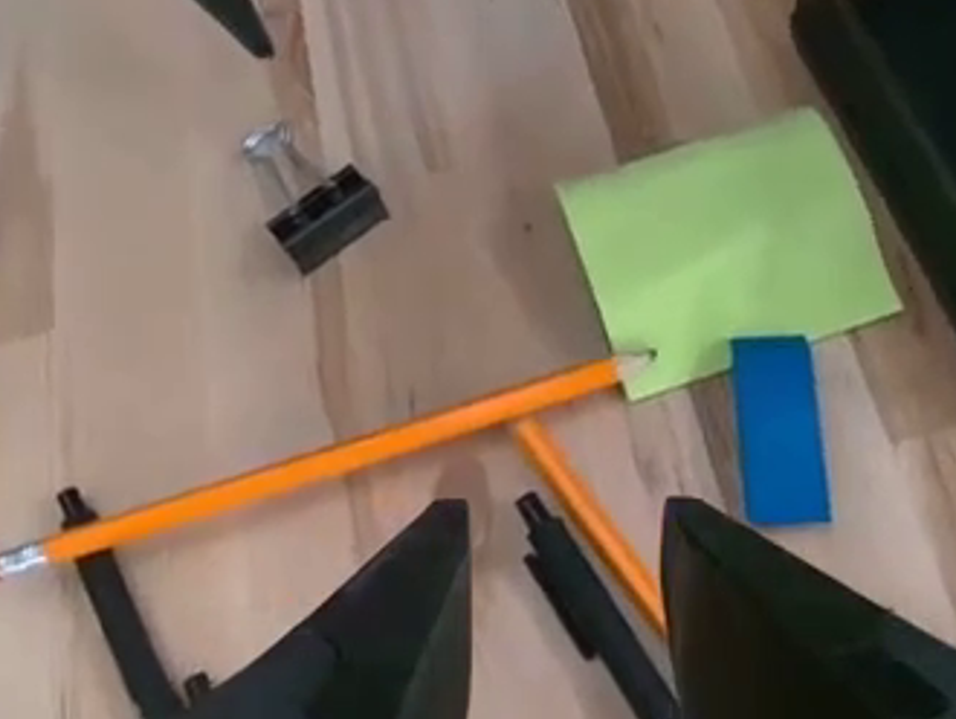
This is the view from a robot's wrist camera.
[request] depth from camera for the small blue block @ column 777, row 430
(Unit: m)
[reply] 0.234 metres
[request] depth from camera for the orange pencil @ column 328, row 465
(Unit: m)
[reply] 0.248 metres
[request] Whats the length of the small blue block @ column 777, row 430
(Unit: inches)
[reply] 1.9 inches
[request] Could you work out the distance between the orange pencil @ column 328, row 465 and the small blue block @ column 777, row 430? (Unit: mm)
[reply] 115 millimetres
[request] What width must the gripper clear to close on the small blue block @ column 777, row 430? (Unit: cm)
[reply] 2.0 centimetres
